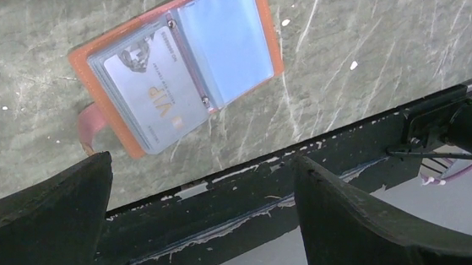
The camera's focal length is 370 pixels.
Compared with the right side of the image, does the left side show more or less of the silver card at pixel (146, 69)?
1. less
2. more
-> 2
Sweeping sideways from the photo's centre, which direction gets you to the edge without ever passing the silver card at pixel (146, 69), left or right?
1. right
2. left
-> 1
